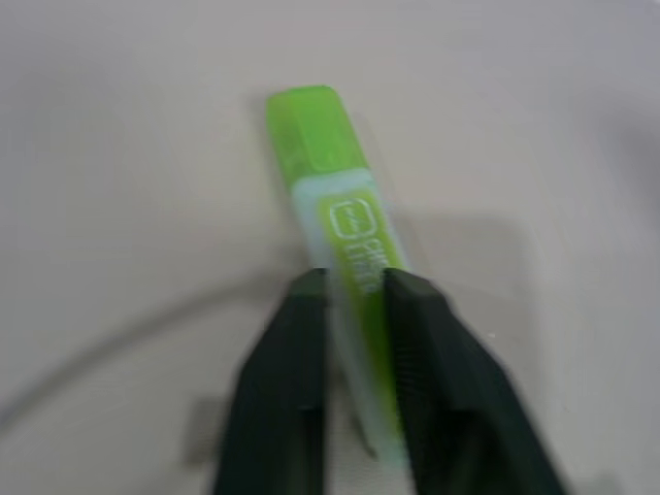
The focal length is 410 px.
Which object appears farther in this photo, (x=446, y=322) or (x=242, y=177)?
(x=242, y=177)

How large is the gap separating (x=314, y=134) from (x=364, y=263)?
0.040m

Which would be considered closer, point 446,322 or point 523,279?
point 446,322

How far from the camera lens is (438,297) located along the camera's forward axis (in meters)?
0.079

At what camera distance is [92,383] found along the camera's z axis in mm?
100

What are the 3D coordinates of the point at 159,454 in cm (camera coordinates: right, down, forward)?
(-4.0, 4.9, 9.7)

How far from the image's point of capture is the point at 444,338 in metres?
0.071

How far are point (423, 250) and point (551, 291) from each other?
1.70 inches

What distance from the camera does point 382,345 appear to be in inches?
3.77

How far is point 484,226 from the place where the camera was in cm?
13.2

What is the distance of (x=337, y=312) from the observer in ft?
0.331

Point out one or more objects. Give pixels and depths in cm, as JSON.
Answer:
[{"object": "green marker", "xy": [340, 237], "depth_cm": 10.6}]

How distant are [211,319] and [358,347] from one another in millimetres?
41

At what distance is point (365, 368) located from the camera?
3.79 inches

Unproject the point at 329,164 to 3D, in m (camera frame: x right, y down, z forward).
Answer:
(0.000, -0.023, 0.113)

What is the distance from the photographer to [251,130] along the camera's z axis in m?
0.132
